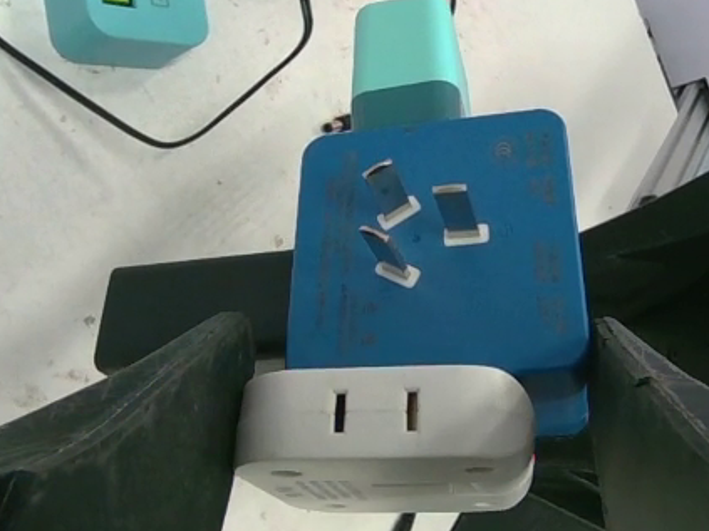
Could you estimate how far pixel 438,128 is from the camera, in millimetres?
159 mm

Give me the range from the camera to pixel 518,253. In millimetres, please.
140 mm

Give me the depth of pixel 143,173. In millimetres, please.
303 mm

Which sits closer to the camera, pixel 585,123 or pixel 366,409, in this frame?
pixel 366,409

Compute the norm of the vector from pixel 366,409 to pixel 585,123. In millimetres, please.
492 mm

If I'm looking through this camera, how far away is pixel 274,310, in millimetres?
169 mm

In this picture, how far from the camera is pixel 636,81, in millimetres?
635 mm

Could you tell me how far apart pixel 518,253 and pixel 636,81 really are, in millimetres?
569 mm

